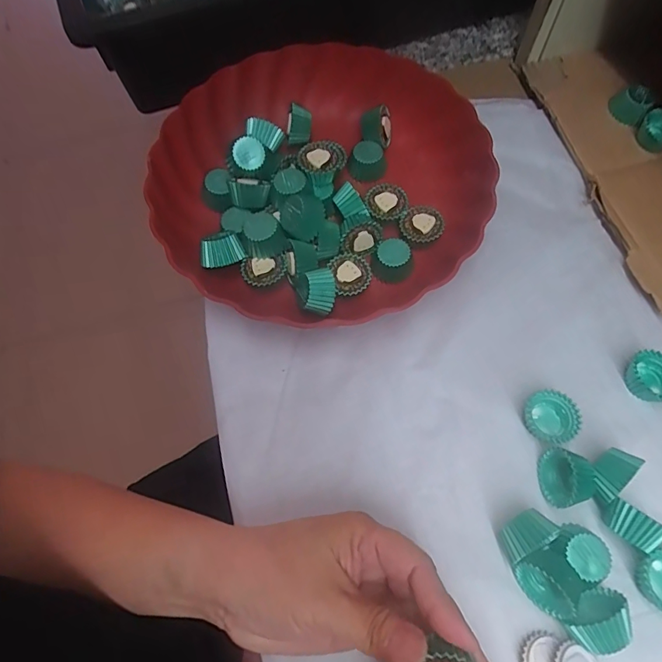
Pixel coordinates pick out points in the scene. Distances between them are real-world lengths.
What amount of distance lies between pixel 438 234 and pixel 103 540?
0.940 feet

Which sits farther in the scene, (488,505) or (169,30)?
(169,30)

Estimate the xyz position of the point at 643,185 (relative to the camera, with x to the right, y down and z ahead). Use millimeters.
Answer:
(247, -114, 356)

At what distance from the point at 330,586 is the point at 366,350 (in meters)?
0.144

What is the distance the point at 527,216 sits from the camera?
35.5cm

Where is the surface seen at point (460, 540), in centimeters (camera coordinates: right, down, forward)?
(7.6, 12.2, 27.0)

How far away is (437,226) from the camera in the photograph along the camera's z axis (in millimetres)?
339

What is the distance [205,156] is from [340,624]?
369 millimetres

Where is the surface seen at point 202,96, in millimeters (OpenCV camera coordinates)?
(-104, -190, 375)

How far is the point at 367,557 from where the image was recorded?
0.232m

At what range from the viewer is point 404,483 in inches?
11.23

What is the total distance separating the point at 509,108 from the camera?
0.398m

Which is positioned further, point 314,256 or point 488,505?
point 314,256

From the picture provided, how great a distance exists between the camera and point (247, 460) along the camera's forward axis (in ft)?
0.981

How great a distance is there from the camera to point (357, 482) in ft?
0.941

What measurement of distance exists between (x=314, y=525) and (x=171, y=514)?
87 millimetres

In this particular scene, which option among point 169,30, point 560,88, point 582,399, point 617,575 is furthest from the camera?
point 560,88

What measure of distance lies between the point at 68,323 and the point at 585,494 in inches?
20.45

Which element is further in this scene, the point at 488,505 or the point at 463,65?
the point at 463,65

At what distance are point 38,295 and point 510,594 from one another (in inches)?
19.45

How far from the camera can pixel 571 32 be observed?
1.289 feet

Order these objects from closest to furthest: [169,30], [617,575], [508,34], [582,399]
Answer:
[617,575] < [582,399] < [169,30] < [508,34]

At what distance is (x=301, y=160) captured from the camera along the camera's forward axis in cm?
34.4
